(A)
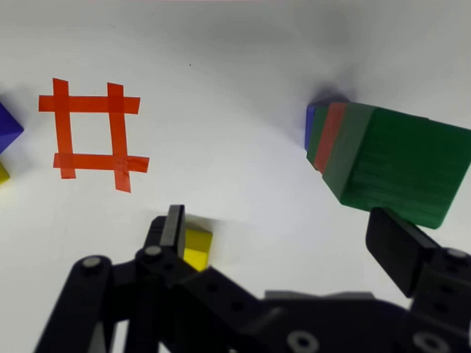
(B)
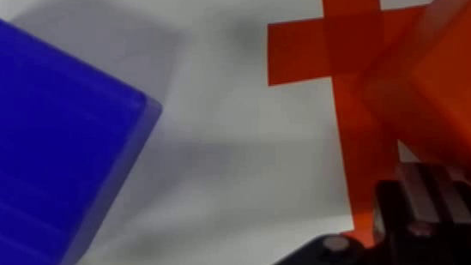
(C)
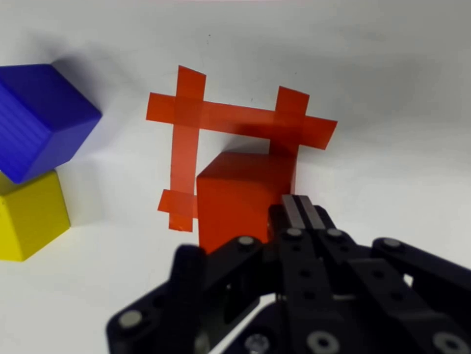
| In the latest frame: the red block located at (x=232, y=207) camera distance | 6.9 inches |
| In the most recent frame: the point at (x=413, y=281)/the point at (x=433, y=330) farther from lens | The point at (x=413, y=281) |
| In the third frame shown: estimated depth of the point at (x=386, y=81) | 7.3 inches |
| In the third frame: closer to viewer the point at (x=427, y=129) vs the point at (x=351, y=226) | The point at (x=427, y=129) |
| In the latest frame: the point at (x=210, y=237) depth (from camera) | 7.3 inches |
